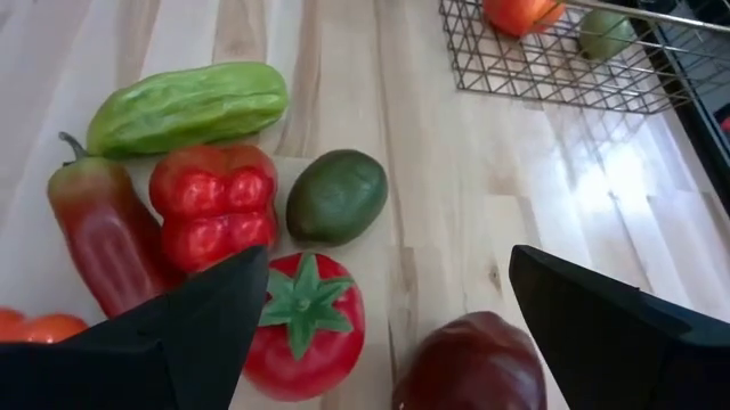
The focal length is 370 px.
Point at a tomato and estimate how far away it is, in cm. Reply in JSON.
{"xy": [520, 17], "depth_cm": 36.0}
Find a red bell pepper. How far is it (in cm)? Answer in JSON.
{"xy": [211, 182], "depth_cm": 16.5}
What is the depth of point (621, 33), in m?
0.39
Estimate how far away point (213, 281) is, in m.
0.08
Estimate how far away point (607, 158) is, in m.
0.35
